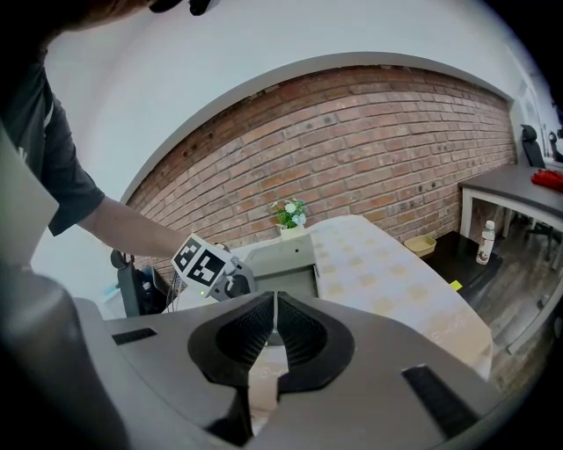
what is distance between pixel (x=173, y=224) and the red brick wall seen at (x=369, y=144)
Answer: Approx. 123.1 cm.
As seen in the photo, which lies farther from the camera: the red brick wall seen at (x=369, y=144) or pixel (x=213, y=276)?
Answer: The red brick wall seen at (x=369, y=144).
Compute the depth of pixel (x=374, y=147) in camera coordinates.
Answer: Approx. 46.4 cm.
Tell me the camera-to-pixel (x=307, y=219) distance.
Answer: Approx. 61.7 cm.
